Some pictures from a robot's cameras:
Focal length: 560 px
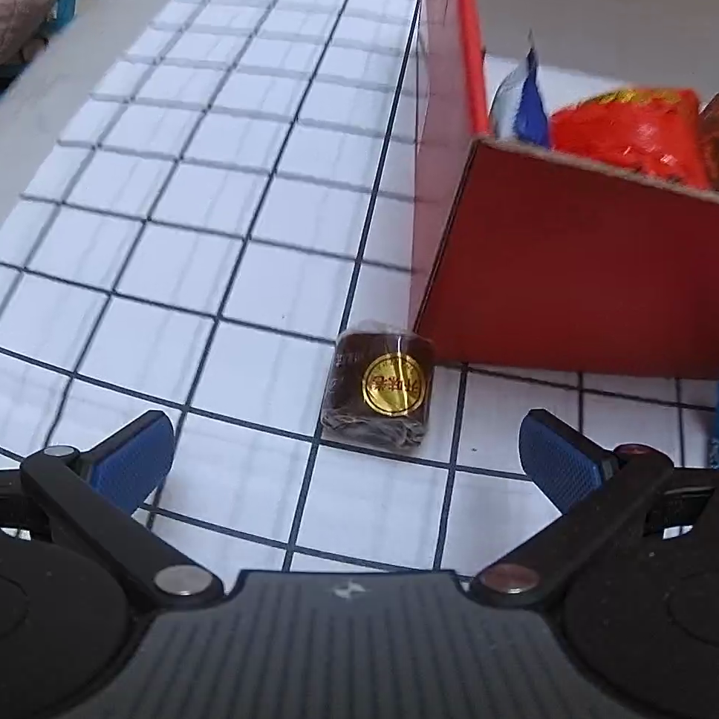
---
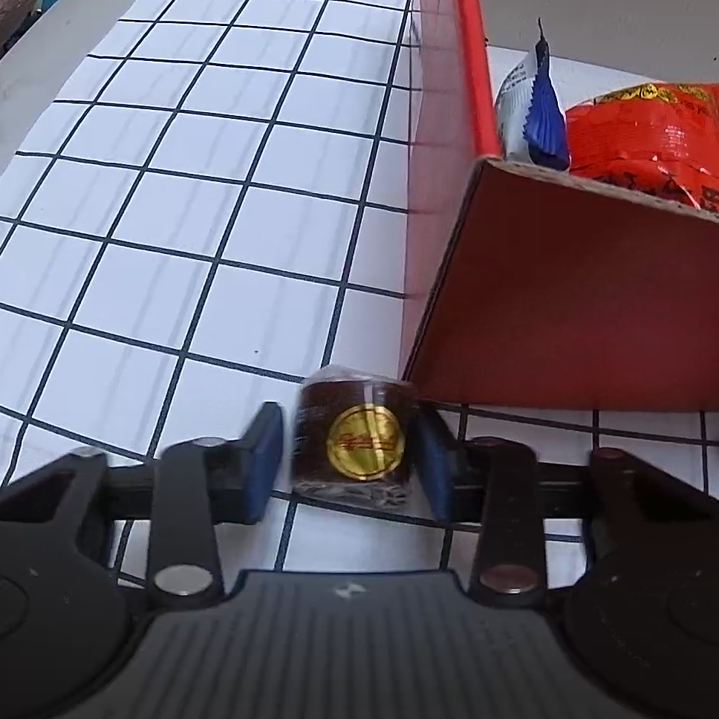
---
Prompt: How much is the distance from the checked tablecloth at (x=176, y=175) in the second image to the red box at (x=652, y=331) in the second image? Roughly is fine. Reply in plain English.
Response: A string stretched from the checked tablecloth at (x=176, y=175) in the second image to the red box at (x=652, y=331) in the second image would measure 19 cm.

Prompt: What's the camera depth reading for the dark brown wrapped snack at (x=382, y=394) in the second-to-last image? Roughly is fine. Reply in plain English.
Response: The dark brown wrapped snack at (x=382, y=394) in the second-to-last image appears at a camera distance of 17 cm.

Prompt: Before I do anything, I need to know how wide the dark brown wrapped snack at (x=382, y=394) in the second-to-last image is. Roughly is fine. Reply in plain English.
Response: The dark brown wrapped snack at (x=382, y=394) in the second-to-last image has a width of 3 cm.

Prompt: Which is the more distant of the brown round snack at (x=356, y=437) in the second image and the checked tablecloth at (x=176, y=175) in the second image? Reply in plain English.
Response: Comparing the checked tablecloth at (x=176, y=175) in the second image and the brown round snack at (x=356, y=437) in the second image, the more distant object is the checked tablecloth.

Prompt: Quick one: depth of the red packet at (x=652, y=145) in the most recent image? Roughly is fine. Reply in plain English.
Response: The red packet at (x=652, y=145) in the most recent image is at a depth of 15 cm.

